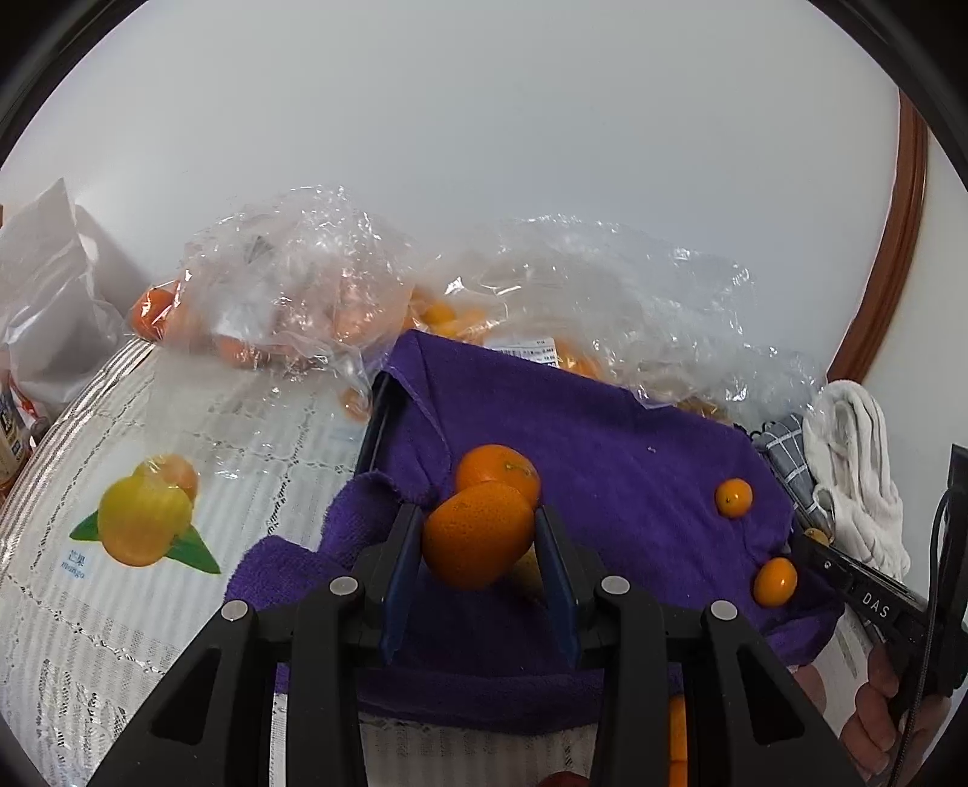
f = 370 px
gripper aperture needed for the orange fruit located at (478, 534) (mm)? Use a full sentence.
The orange fruit located at (478, 534) has a width of 38 millimeters.
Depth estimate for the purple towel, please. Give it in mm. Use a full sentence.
The scene depth at the purple towel is 243 millimeters.
